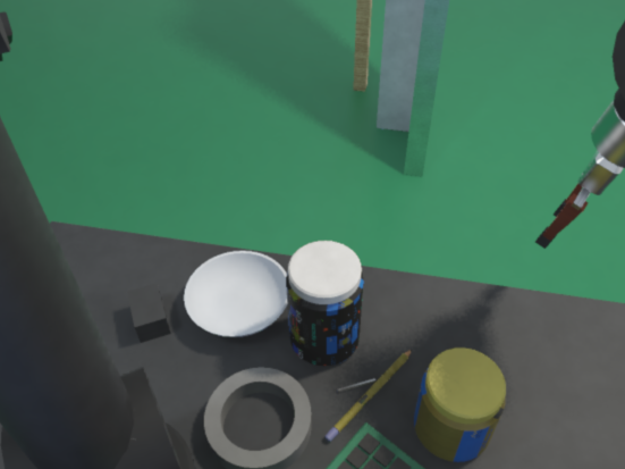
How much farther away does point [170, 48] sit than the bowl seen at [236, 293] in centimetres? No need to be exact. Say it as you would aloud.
one hundred eighty-seven centimetres

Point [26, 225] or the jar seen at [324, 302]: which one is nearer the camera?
point [26, 225]

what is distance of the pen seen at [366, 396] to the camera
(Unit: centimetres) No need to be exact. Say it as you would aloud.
sixty-seven centimetres

